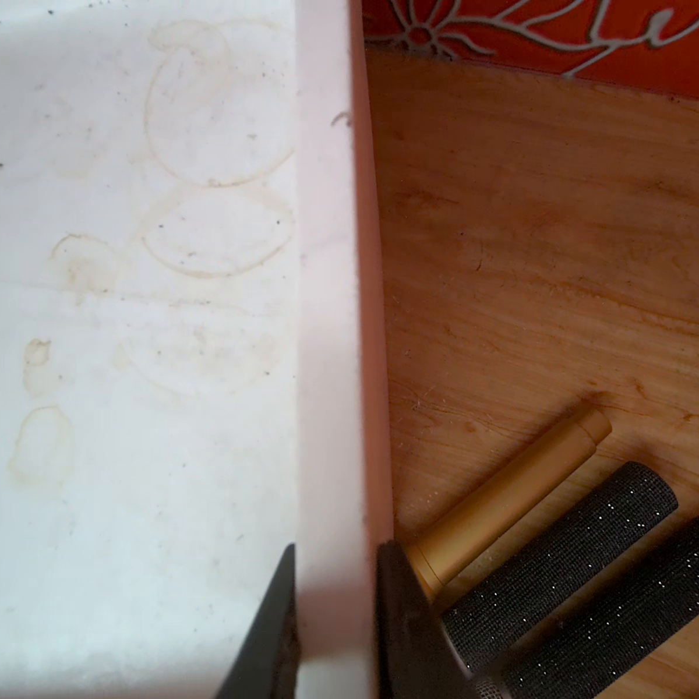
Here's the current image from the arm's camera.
The forward distance from the fingertips along the gripper's pointing direction to the black glitter microphone @ x=632, y=501 is 148 millimeters.
Measured sideways from the fingers, the position of the black glitter microphone @ x=632, y=501 is 209 millimeters right.
